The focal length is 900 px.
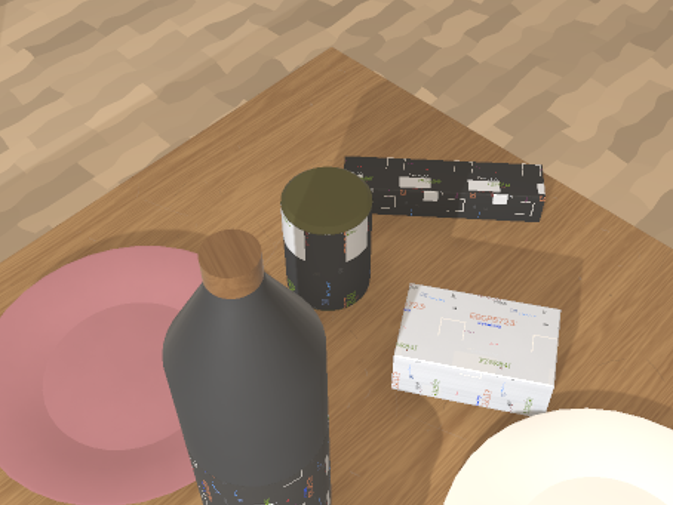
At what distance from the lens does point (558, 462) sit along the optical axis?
680 millimetres

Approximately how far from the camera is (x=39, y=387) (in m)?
0.728

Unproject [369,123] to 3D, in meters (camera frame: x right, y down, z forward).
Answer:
(0.035, -0.134, 0.932)

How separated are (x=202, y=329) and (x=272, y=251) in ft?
1.268

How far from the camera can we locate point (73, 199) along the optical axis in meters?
1.822

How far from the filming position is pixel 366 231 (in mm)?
724

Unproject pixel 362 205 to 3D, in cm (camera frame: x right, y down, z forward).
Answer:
(2.1, -3.8, 71.0)

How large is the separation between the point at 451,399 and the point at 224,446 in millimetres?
287

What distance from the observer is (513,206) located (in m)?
0.828

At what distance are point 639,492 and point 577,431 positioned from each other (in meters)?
0.060

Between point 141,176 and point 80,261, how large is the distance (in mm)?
129

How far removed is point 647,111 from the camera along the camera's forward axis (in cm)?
197.1

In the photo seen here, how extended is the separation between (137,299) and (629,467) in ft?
1.392

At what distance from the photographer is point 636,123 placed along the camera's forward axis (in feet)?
6.390

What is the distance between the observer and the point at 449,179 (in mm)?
831

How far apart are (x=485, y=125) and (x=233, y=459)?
1559mm

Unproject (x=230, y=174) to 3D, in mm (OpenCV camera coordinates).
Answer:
(-105, -78, 888)

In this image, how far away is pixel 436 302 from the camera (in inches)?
28.50
